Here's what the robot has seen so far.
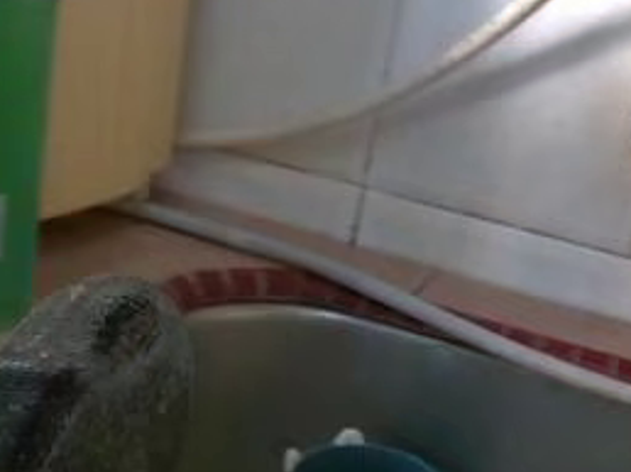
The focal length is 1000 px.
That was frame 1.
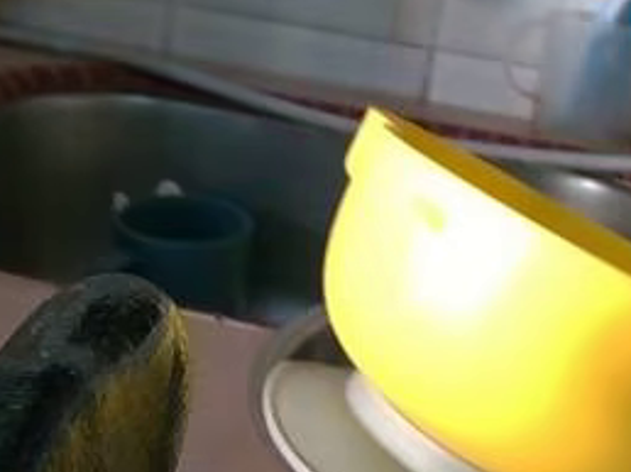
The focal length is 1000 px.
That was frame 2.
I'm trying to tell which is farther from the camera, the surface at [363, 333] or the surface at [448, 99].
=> surface at [448, 99]
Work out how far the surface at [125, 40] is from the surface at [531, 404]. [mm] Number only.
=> 621
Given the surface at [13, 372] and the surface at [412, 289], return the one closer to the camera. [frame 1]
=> surface at [13, 372]
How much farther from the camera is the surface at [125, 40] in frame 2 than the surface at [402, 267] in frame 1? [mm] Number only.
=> 162
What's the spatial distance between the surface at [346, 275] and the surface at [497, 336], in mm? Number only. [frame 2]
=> 39
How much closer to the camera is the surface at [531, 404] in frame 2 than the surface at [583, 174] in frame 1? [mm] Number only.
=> 378
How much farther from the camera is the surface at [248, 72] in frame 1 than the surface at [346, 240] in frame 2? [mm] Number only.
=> 405
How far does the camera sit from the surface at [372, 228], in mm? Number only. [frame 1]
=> 600
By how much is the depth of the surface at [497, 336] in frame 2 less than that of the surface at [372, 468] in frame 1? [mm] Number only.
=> 312
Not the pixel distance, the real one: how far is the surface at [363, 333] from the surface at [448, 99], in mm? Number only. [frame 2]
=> 530
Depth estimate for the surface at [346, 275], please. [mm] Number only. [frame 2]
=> 200
